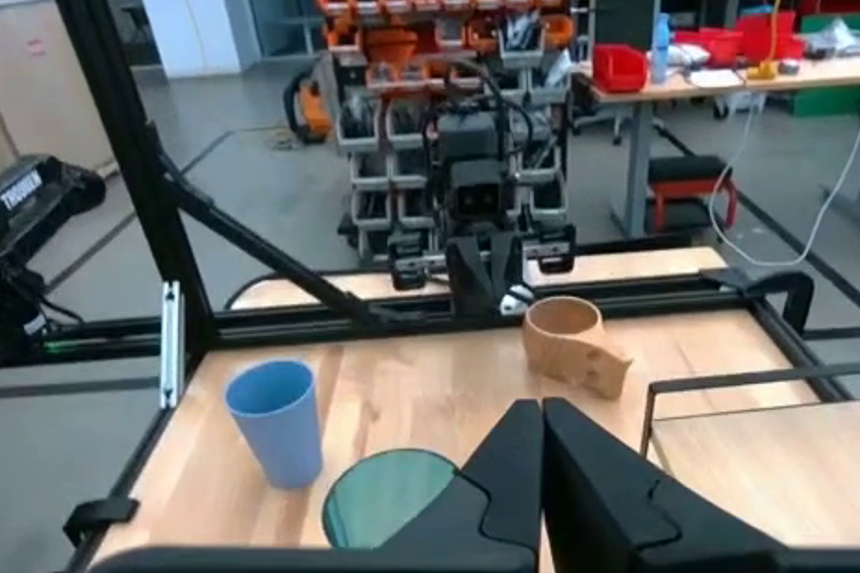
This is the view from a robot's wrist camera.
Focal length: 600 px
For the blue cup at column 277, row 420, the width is 7 centimetres.
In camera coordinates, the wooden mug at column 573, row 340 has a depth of 65 centimetres.
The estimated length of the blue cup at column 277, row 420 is 12 centimetres.
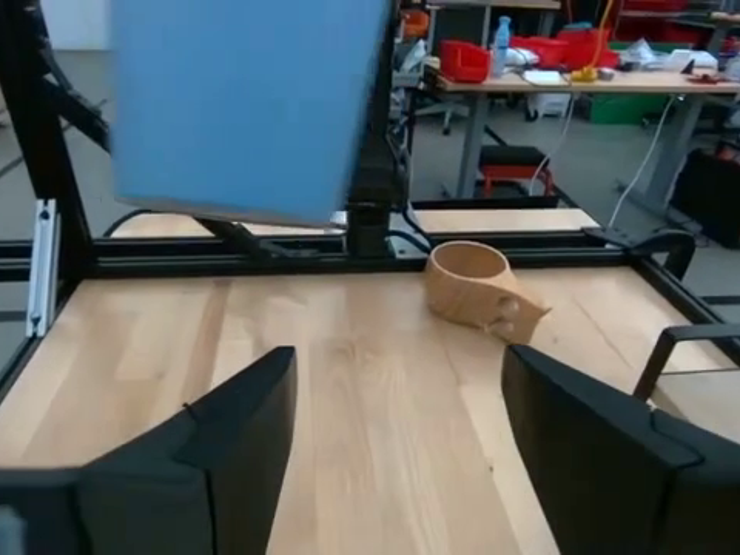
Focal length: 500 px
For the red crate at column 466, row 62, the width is 22 centimetres.
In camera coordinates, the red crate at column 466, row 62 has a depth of 210 centimetres.
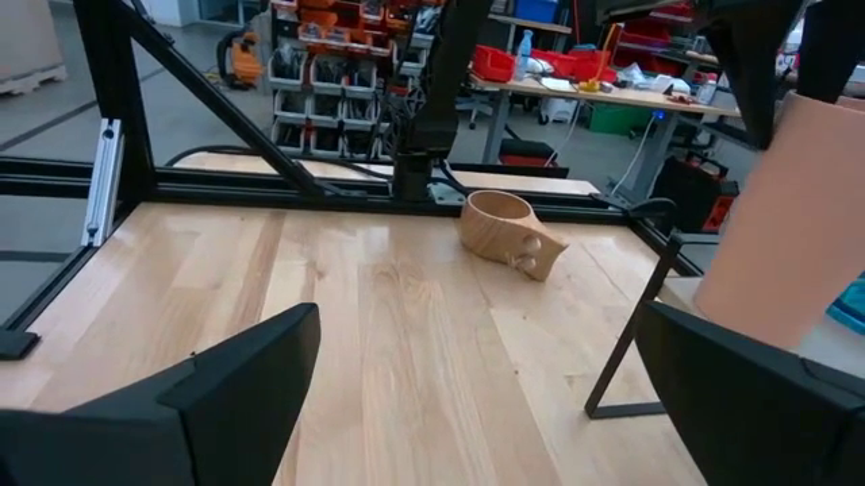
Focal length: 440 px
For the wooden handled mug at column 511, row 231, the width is 9 centimetres.
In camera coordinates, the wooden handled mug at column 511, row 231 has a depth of 53 centimetres.
